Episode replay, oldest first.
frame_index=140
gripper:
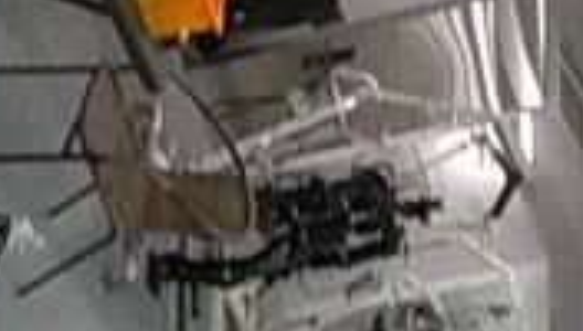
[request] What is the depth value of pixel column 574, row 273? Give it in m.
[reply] 6.43 meters
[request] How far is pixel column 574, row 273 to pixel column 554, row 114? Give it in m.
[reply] 1.60 meters
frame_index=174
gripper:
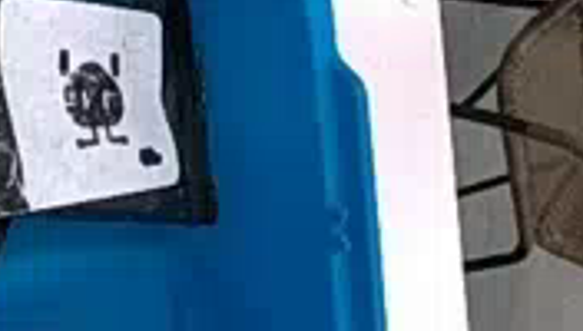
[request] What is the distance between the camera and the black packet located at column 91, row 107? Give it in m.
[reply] 0.20 meters
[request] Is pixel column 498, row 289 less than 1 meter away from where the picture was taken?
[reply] no
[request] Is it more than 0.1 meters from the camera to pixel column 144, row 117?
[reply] yes
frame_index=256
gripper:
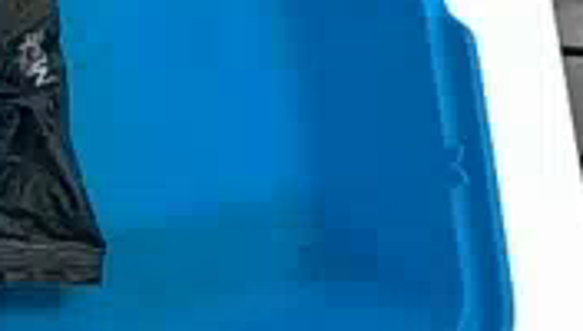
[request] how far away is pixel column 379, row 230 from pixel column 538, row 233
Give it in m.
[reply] 0.16 meters
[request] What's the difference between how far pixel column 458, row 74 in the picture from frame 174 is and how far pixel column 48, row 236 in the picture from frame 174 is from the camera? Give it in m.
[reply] 1.73 meters
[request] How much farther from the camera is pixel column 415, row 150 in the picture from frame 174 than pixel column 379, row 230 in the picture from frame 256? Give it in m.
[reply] 0.13 meters
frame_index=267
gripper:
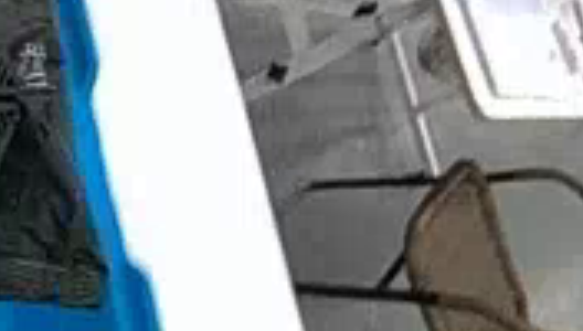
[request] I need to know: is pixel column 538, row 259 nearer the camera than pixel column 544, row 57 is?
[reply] no
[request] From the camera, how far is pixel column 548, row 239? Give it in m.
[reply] 3.23 meters
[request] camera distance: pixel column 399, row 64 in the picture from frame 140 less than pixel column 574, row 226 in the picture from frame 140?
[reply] yes
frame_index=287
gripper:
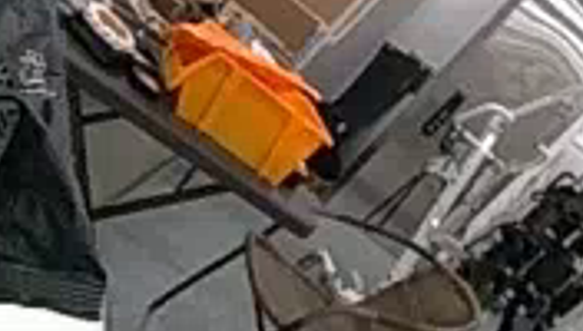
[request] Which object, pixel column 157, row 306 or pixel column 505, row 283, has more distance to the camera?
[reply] pixel column 505, row 283
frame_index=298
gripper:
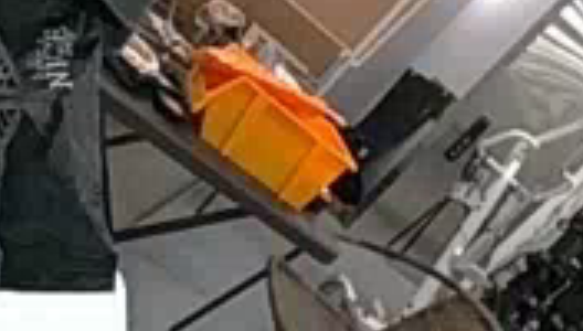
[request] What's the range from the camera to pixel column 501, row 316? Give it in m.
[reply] 3.03 meters
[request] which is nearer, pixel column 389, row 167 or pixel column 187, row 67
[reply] pixel column 187, row 67
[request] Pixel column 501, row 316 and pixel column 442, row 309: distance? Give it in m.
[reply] 0.97 meters
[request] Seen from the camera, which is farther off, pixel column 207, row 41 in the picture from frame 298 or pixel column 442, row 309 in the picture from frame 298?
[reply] pixel column 207, row 41 in the picture from frame 298
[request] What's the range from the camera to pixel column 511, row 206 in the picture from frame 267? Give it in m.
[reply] 3.04 meters
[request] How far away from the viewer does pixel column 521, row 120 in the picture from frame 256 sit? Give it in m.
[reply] 0.40 meters
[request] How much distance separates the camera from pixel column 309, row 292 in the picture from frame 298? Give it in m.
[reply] 2.08 meters
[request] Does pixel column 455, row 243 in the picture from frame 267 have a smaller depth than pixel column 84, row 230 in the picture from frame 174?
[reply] no
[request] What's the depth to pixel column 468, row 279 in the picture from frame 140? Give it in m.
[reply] 6.19 meters
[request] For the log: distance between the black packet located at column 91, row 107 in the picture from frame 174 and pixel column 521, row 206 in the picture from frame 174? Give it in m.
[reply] 1.19 meters
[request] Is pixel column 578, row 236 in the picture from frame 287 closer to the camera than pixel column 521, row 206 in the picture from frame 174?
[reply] no
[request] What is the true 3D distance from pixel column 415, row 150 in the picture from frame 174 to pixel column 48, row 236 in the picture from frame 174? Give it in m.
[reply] 0.23 meters
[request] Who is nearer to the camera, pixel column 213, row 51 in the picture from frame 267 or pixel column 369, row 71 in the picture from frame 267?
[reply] pixel column 213, row 51 in the picture from frame 267
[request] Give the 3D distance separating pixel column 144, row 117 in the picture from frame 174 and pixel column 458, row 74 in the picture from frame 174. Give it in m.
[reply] 1.82 meters
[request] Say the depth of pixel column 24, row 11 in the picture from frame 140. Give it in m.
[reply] 2.61 meters
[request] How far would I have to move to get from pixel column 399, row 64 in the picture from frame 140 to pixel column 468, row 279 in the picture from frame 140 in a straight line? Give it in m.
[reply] 2.17 meters
